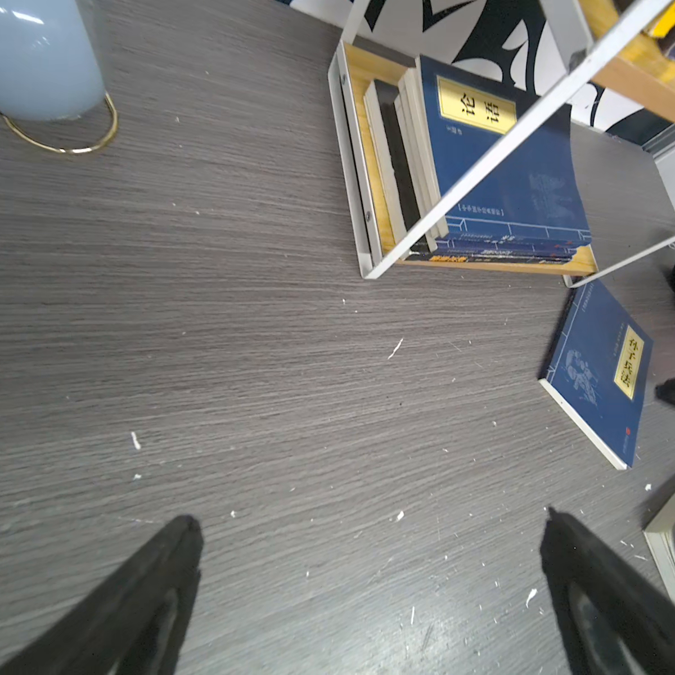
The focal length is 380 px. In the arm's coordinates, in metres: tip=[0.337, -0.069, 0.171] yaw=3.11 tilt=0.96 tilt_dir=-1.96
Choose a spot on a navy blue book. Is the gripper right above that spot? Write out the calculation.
Navy blue book: at (598, 369)
Spot straight below the gripper: (246, 517)
Error right in the image ≈ 0.361 m
Error up in the image ≈ 0.129 m
Image right, in the arm's axes = (cos(yaw), sin(yaw)) = (cos(3.11), sin(3.11)) = (-1.000, 0.032)
Image up, in the arm's axes = (-sin(yaw), cos(yaw)) = (-0.032, -1.000)
Move = error right × image right + error up × image up = 0.361 × (-1.000, 0.032) + 0.129 × (-0.032, -1.000) = (-0.365, -0.117) m
Target = tip + move = (0.337, -0.069) + (-0.365, -0.117) = (-0.028, -0.186) m
Distance to move = √((-0.365)² + (-0.117)²) = 0.383 m
Lined up (within 0.02 m)? 0.383 ≥ 0.02, so no
